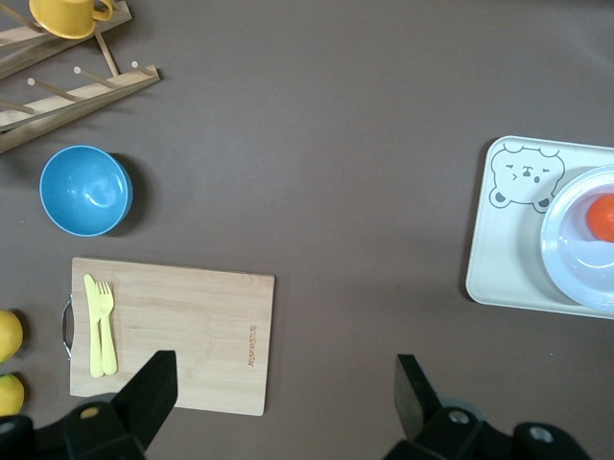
[request] Estimate the real-world distance between point [36, 276] and the plate near [574, 261].
[reply] 874 mm.
[request] Report the point-to-point distance between point [123, 106] and point [221, 166].
[reply] 180 mm.
[request] i need the depth for the plate near [574, 261]
[reply] 585 mm.
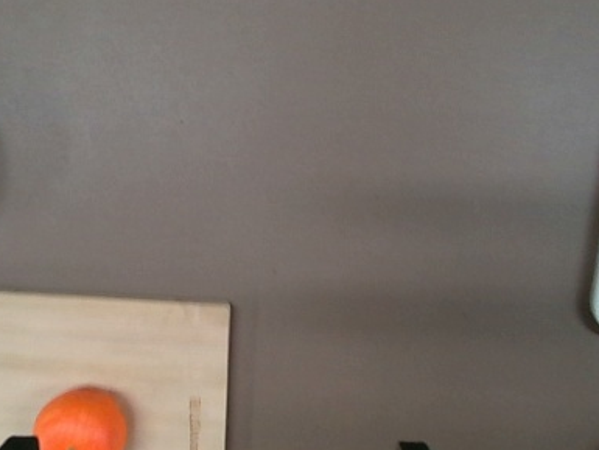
[request] Estimate the real-world distance between the orange near [83, 433] and point [442, 116].
[reply] 383 mm.
[request] Report the point-to-point distance between point [276, 226] and point [44, 281].
[reply] 205 mm.
[request] i need the depth for the orange near [83, 433]
[reply] 458 mm.
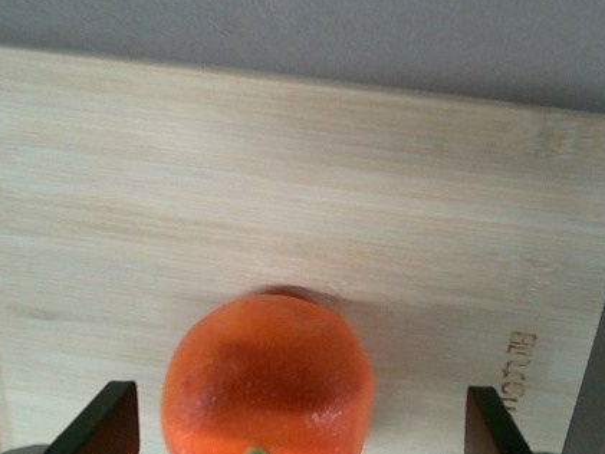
[request] Estimate the real-world distance between point [505, 79] and point [104, 108].
[reply] 146 mm.
[request] Report the point-to-point distance between point [397, 405] and point [520, 197].
[reply] 99 mm.
[request] i need the depth for point [505, 79]
[reply] 193 mm.
